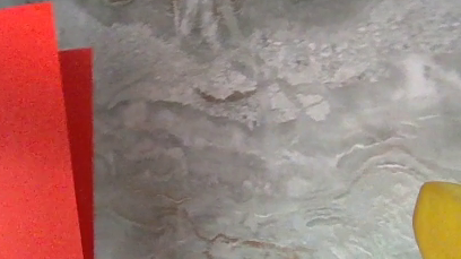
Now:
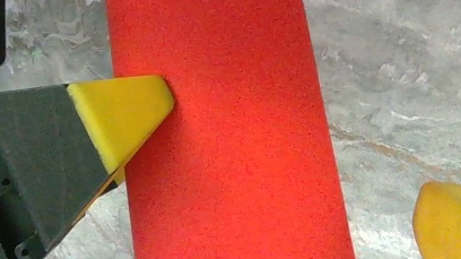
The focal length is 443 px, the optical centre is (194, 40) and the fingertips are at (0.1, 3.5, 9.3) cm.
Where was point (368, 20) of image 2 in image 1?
[231, 152]
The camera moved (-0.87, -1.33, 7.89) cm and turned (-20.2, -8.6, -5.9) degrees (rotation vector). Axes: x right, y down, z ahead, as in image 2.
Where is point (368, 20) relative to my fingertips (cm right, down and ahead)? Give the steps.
Same point in image 1: (231, 152)
Lens distortion: small
Corrected for the turn = (231, 152) rotated by (20.2, 8.6, 5.9) degrees = (294, 1)
Parallax in x = 294 - 368 = -74 px
Pixels from centre = 294 - 194 = 100 px
Depth = (focal length × move right - pixels from centre × move ahead) / parallax = (443 × (-0.87) - 100 × 7.89) / (-74) = (-385.41 - 789) / (-74) = -1174.41 / (-74) = 15.9 cm
Right of the camera = (x - centre x) × depth / focal length = (368 - 194) × 15.9 / 443 = 6.2 cm
Down from the camera = (y - centre y) × depth / focal length = (20 - 40) × 15.9 / 443 = -0.7 cm
From the fingertips = (right, down, depth) - fingertips = (6.2, -0.7, 15.9) - (0.1, 3.5, 9.3) = (6.1, -4.2, 6.6) cm
Would closing now pinch that exact spot? no
